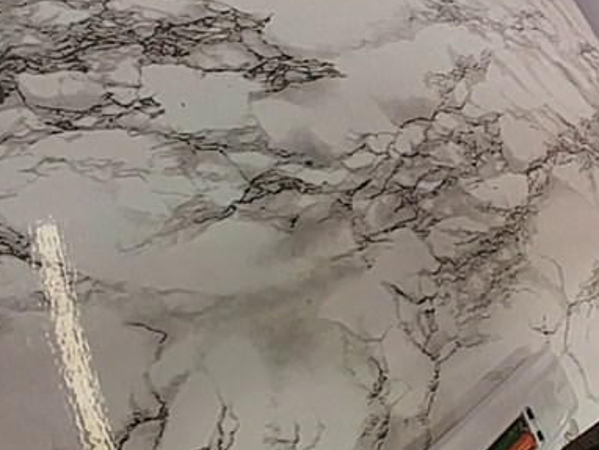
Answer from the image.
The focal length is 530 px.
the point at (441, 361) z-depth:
0.25 metres
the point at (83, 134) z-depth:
0.21 metres
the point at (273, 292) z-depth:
0.23 metres
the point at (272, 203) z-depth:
0.24 metres
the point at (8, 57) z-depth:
0.21 metres
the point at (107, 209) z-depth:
0.20 metres
